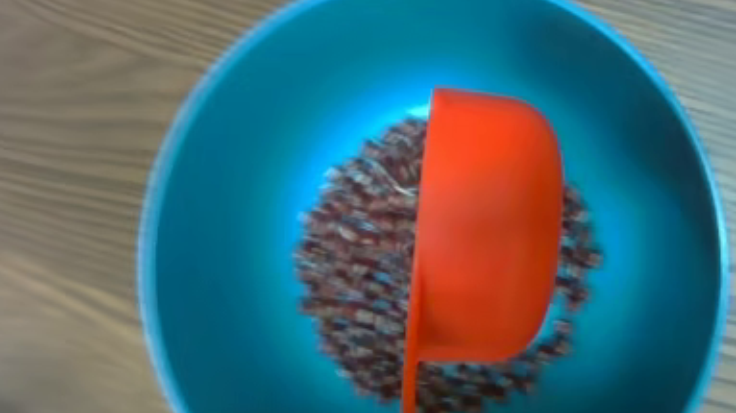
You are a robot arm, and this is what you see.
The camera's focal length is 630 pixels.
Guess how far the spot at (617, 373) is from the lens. approx. 193 millimeters
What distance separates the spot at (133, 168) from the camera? approx. 323 millimeters
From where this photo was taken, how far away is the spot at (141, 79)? approx. 326 millimeters
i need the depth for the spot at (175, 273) approx. 203 millimeters
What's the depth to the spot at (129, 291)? approx. 317 millimeters
